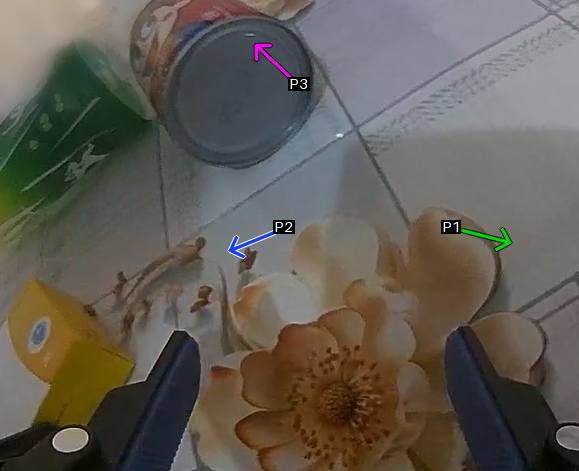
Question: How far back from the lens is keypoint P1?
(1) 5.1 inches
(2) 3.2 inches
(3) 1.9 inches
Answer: (1)

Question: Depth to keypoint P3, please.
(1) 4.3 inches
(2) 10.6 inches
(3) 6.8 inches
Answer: (3)

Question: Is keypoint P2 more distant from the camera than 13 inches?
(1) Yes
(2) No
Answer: (2)

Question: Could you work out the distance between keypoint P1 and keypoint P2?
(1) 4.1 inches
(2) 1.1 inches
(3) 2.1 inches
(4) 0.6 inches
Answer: (1)

